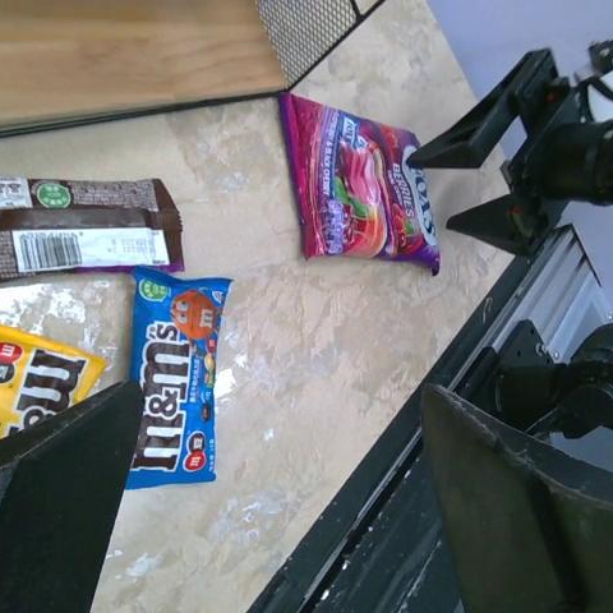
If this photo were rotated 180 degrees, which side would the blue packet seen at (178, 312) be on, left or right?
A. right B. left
A. right
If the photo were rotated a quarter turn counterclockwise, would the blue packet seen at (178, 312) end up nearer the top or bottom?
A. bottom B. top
A. bottom
